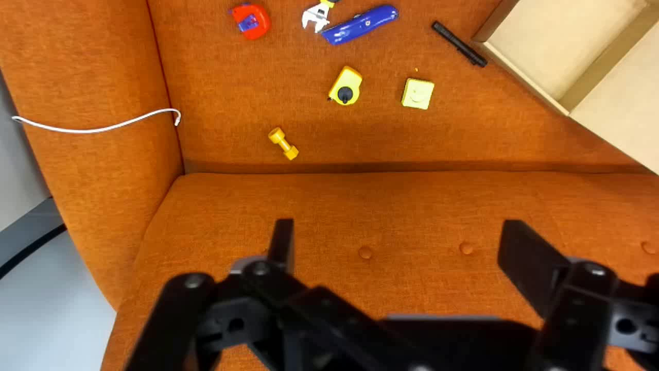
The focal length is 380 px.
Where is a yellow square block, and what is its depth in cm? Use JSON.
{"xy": [417, 94], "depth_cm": 72.9}
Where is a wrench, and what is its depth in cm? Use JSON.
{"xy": [315, 16], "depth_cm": 67.4}
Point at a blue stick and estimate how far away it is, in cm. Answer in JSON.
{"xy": [360, 24], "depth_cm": 67.0}
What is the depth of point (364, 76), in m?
0.73
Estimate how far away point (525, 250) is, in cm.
14.0
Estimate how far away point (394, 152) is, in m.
0.80
